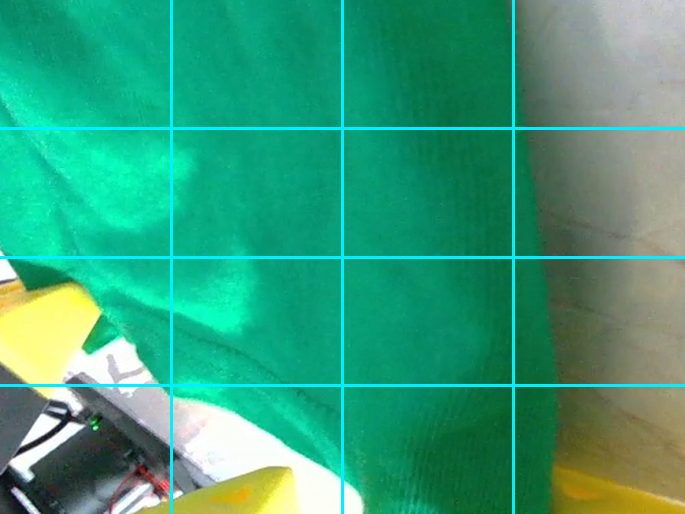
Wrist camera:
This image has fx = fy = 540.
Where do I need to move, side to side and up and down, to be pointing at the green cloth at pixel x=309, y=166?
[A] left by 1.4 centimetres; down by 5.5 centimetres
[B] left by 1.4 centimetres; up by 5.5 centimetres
[B]
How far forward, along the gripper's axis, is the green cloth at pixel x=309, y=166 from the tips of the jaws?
0.6 centimetres
